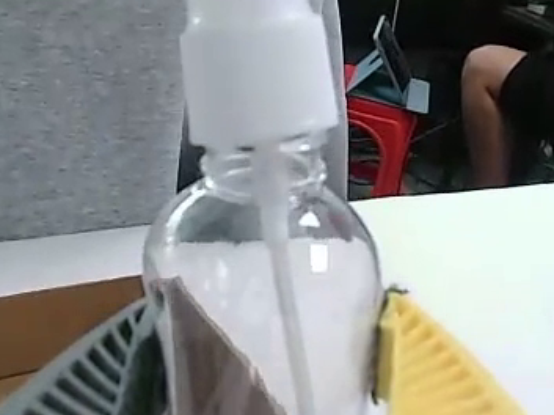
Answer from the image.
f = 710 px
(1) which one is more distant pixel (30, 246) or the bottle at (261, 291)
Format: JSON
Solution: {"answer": "pixel (30, 246)"}
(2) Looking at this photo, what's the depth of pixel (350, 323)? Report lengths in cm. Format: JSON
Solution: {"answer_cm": 12.0}
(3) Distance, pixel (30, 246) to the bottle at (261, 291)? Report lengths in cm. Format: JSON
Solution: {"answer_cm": 41.1}
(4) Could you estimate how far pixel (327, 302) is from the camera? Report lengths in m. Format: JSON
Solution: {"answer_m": 0.118}
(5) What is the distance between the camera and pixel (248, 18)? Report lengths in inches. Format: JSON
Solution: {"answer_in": 4.0}
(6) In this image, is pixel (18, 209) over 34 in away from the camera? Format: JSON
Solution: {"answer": false}
